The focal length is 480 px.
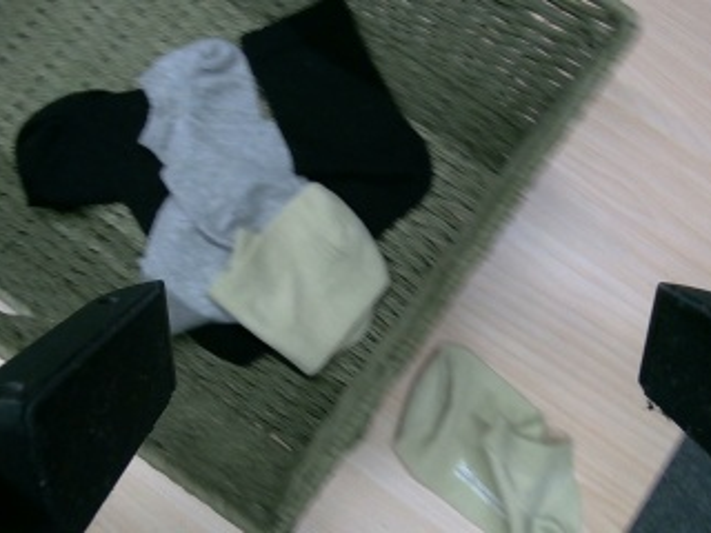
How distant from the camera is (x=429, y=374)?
29.8 cm

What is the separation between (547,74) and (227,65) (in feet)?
0.624

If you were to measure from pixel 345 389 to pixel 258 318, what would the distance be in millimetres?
65

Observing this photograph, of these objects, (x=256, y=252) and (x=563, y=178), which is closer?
(x=256, y=252)

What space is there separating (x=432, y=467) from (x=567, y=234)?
0.169 meters

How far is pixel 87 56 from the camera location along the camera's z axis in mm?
319

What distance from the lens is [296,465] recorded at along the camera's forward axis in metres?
0.261

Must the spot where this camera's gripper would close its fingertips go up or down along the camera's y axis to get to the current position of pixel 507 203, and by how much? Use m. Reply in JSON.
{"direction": "up", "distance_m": 0.031}

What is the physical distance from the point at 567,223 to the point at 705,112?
122 mm

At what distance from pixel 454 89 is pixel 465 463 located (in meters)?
0.235

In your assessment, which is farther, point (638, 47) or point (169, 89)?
point (638, 47)

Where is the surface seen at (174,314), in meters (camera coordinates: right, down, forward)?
(-0.105, 0.028, 0.280)

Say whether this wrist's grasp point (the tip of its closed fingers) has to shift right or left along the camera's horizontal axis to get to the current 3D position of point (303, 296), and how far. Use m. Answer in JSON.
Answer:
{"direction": "left", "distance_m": 0.040}

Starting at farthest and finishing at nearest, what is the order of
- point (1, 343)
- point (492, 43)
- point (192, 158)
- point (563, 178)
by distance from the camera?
point (563, 178), point (192, 158), point (492, 43), point (1, 343)

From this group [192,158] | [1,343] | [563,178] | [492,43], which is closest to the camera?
[1,343]

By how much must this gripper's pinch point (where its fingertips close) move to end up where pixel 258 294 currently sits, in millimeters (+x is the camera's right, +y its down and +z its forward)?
(-65, 9, 165)

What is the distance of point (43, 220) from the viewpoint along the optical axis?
1.008 feet

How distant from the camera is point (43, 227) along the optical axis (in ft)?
1.008

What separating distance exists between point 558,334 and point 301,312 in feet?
0.526

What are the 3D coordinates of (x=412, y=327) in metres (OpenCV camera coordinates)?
(0.022, 0.024, 0.188)

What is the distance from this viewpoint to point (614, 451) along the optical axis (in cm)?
29.2

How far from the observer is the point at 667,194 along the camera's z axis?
0.309 m

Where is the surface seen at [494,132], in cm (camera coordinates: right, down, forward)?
(8.9, -8.6, 30.8)

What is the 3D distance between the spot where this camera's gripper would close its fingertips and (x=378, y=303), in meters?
0.185

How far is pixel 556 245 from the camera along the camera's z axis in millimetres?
306

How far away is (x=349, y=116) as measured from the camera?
30.4cm

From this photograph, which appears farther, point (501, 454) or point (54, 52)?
point (54, 52)
